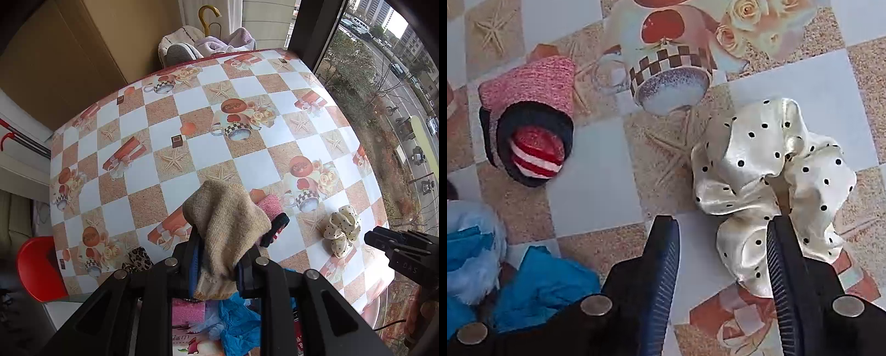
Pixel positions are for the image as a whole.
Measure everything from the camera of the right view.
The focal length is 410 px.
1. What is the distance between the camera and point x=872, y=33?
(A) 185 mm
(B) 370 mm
A
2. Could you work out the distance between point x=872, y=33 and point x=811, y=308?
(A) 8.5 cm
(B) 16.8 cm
B
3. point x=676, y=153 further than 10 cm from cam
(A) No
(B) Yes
B
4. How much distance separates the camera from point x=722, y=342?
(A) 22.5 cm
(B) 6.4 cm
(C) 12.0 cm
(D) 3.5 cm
A
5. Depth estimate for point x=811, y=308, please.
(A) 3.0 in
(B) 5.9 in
A
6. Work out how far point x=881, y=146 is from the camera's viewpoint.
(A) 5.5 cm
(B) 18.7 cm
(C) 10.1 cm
B
